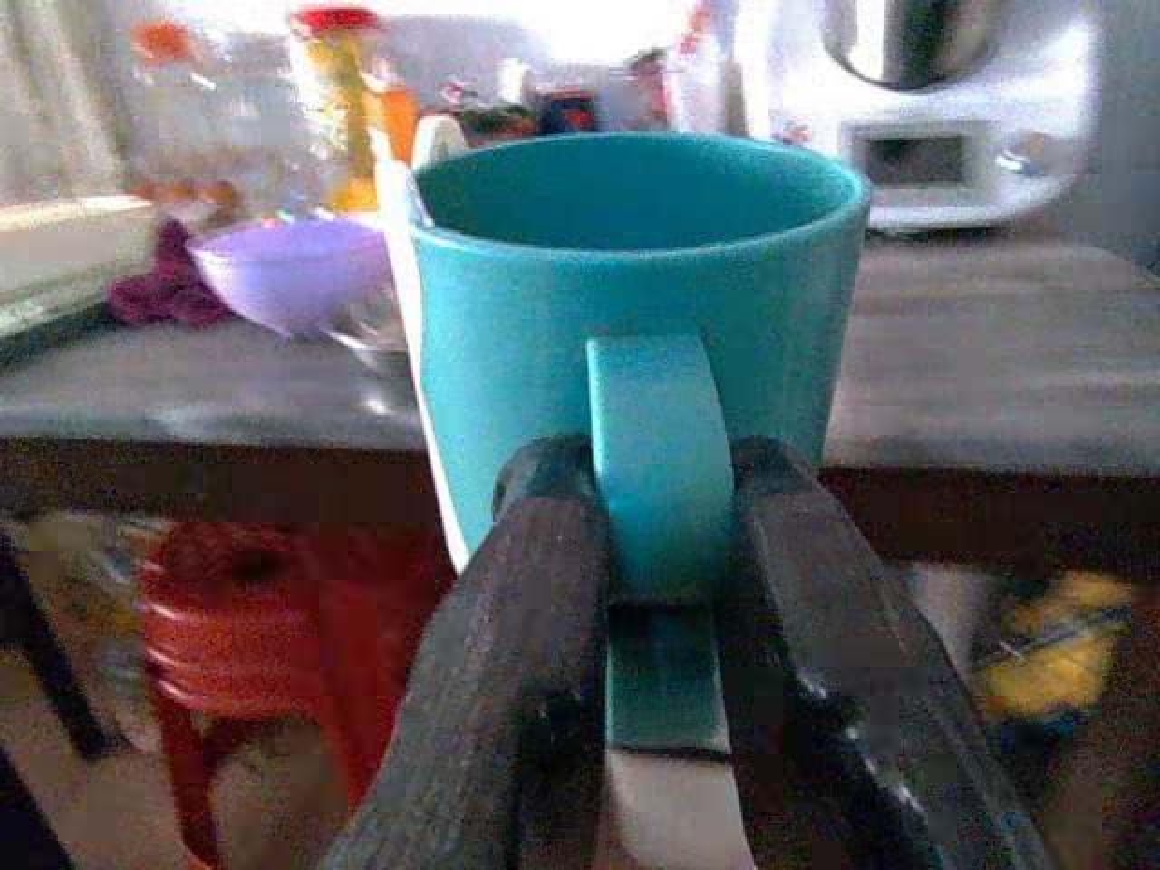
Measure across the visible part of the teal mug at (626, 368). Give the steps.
Actual size ≈ 6.9 cm
Edges: (414, 368), (836, 368)
Size in the image = 836 - 414 = 422 px
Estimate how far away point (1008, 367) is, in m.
0.375
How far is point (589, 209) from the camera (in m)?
0.164
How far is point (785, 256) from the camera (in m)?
0.095
